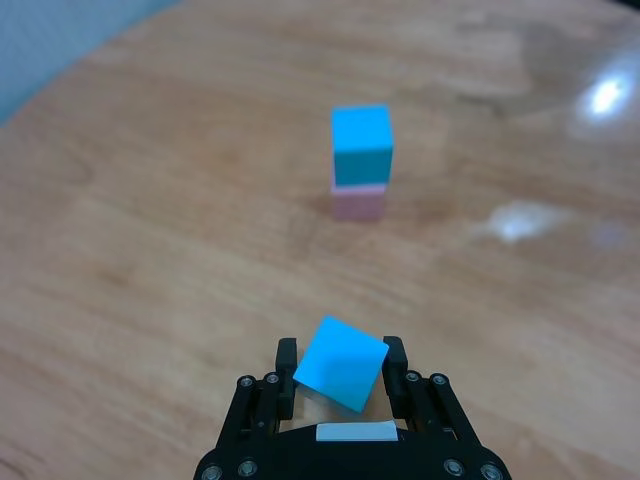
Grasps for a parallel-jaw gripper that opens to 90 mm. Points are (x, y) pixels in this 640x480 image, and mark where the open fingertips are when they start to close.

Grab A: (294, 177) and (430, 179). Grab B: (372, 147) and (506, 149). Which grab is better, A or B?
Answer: A

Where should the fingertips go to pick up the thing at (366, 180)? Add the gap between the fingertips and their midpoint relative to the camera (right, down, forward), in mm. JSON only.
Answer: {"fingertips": [[314, 171], [406, 167]], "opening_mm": 53, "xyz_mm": [26, -43, 226]}

